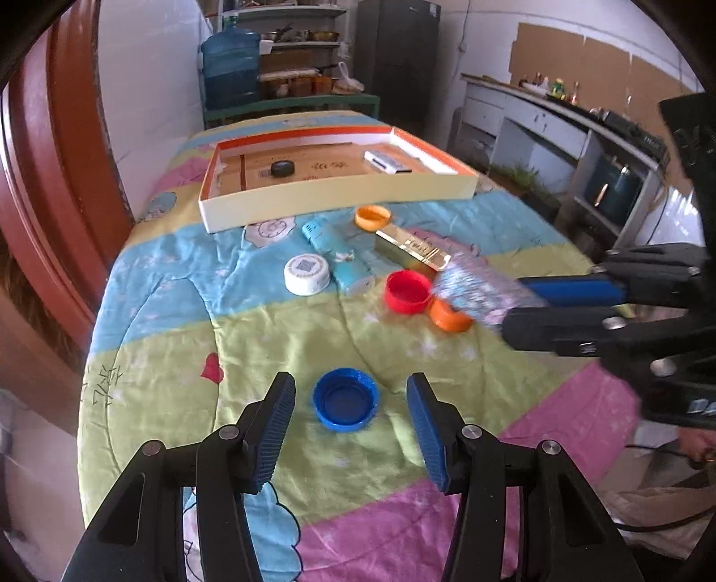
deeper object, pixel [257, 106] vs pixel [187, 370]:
Pixel [257, 106]
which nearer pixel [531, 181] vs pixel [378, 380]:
Pixel [378, 380]
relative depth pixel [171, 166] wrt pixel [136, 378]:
26 cm
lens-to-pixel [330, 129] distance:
38 cm
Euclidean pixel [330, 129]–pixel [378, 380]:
41 cm
